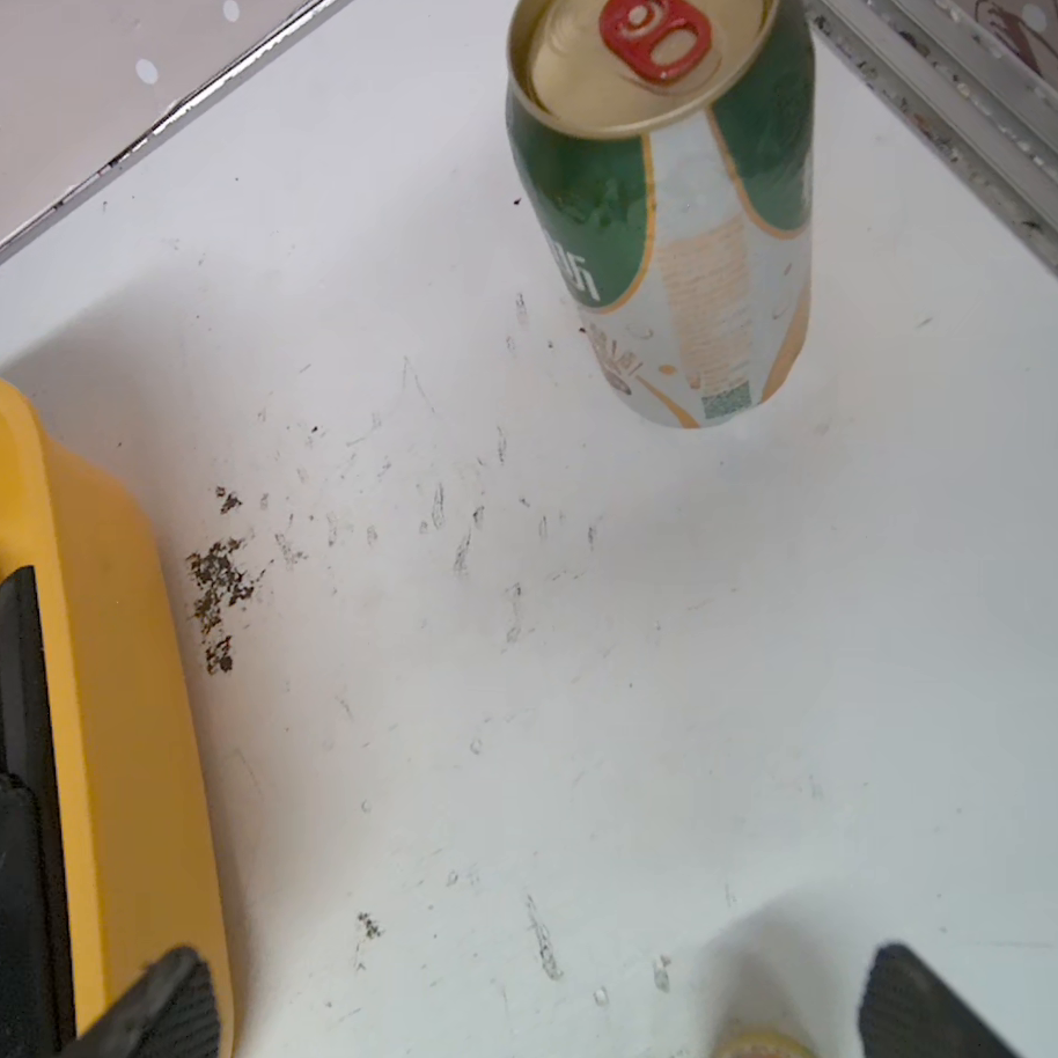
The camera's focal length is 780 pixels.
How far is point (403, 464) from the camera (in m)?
0.28
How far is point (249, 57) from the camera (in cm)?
39.8
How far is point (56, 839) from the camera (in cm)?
21.2
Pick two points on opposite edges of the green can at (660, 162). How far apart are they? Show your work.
Actual span: about 6.3 cm
Endpoints: (513, 159), (812, 166)
Span in the image = sqrt((812 - 513)^2 + (166 - 159)^2) = 299 px
